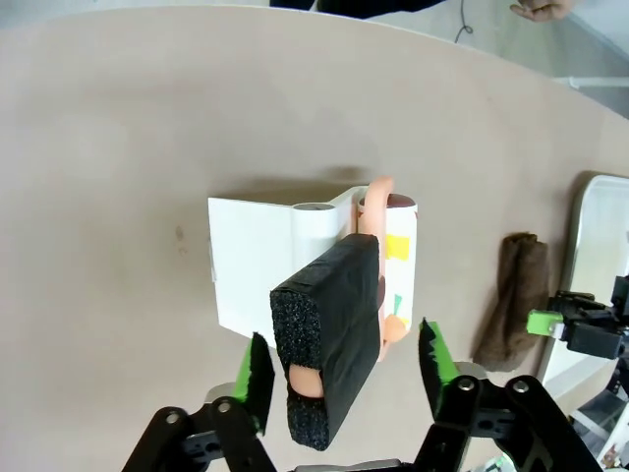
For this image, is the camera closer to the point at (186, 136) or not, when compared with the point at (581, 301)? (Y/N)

Y

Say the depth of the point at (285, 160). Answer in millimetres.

258 mm

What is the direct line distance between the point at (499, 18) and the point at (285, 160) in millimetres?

1740 mm

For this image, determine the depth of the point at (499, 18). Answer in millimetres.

1297 mm

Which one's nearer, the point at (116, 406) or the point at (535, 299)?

the point at (116, 406)

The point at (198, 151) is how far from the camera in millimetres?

235 mm

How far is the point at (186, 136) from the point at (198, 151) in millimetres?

14 mm

